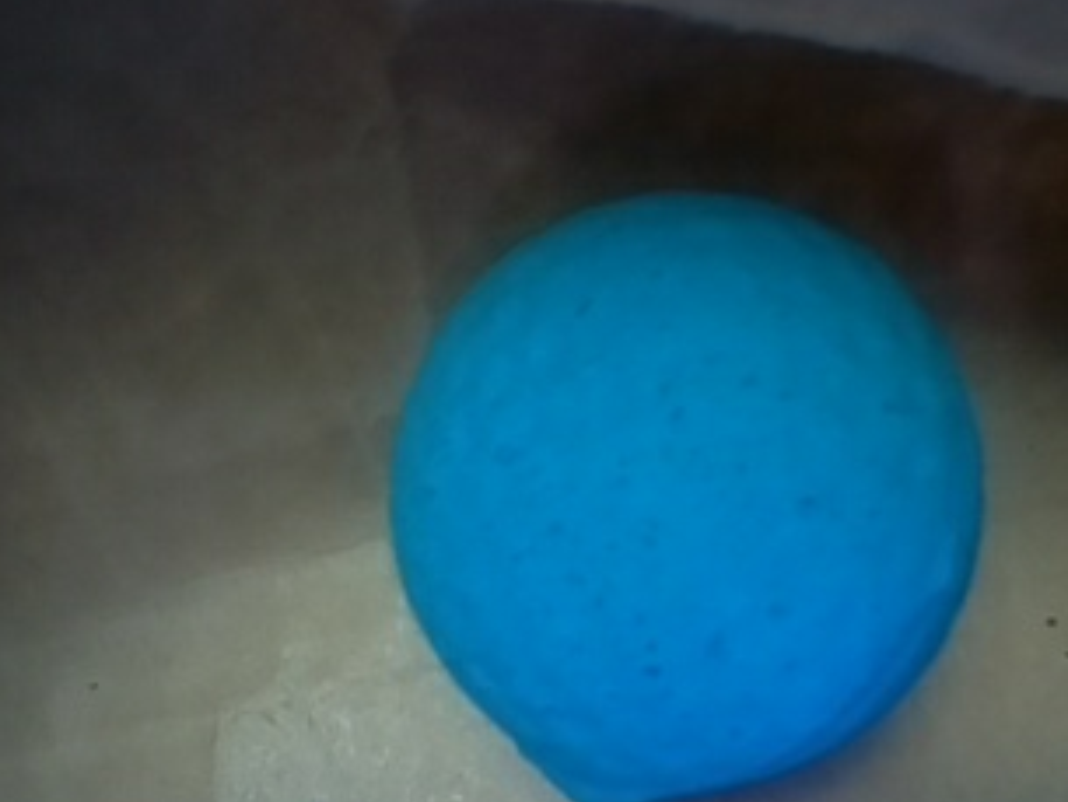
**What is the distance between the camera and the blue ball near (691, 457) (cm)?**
Approximately 7 cm.

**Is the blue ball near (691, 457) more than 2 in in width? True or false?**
False.

